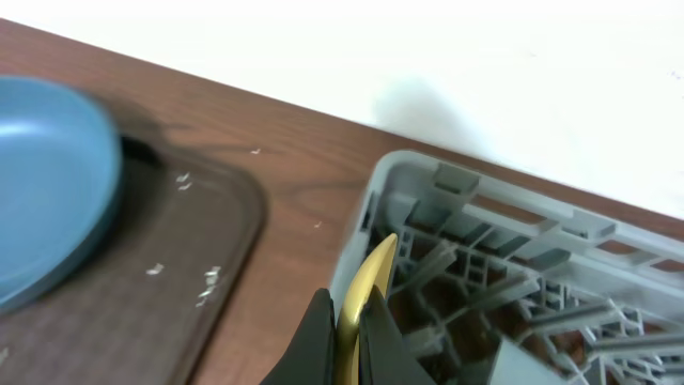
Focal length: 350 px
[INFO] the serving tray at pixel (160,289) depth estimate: 26.6 cm
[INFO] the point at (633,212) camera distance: 35.9 cm
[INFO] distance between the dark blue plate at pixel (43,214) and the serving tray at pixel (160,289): 11.7 cm
